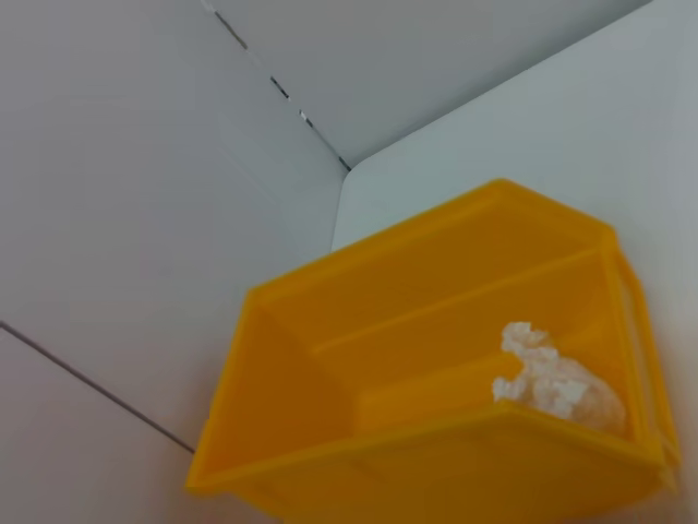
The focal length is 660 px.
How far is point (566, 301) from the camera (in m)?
0.367
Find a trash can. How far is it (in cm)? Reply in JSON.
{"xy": [360, 459], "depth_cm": 29.1}
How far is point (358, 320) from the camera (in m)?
0.407
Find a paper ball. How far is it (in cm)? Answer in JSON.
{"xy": [556, 377], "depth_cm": 31.3}
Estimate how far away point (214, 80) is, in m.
0.583
